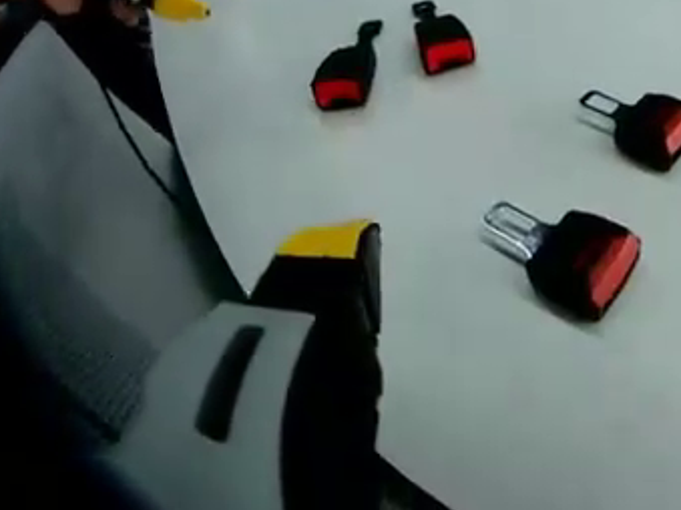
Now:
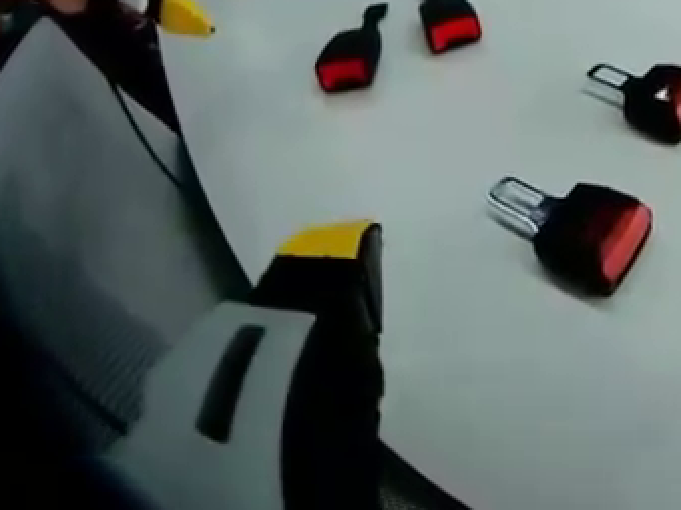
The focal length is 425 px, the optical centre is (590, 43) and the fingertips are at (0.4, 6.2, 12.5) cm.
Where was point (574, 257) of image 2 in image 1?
[565, 283]
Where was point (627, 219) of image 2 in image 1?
[616, 248]
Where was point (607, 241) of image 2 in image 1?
[596, 269]
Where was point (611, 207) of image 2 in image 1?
[601, 236]
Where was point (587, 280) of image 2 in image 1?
[577, 306]
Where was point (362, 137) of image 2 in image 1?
[358, 156]
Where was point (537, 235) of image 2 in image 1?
[529, 261]
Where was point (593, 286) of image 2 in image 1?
[583, 311]
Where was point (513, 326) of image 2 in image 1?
[506, 347]
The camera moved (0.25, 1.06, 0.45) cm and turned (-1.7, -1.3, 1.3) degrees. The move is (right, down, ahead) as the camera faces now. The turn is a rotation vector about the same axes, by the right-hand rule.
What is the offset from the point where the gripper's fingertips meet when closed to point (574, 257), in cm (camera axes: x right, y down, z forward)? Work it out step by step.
In image 1: (565, 283)
Lens distortion: too large to triangulate
Depth by eye ≈ 18.0 cm
Right of the camera ≈ -0.8 cm
Down from the camera ≈ 10.0 cm
From the fingertips = (right, down, depth) − fingertips = (-0.8, 10.0, 18.0) − (0.4, 6.2, 12.5) = (-1.2, 3.8, 5.5) cm
Would closing now pinch that exact spot? no
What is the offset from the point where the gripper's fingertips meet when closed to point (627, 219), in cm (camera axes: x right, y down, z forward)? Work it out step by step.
In image 1: (616, 248)
Lens distortion: too large to triangulate
Depth by eye ≈ 19.2 cm
Right of the camera ≈ 1.8 cm
Down from the camera ≈ 8.5 cm
From the fingertips = (right, down, depth) − fingertips = (1.8, 8.5, 19.2) − (0.4, 6.2, 12.5) = (1.4, 2.3, 6.7) cm
Would closing now pinch that exact spot? no
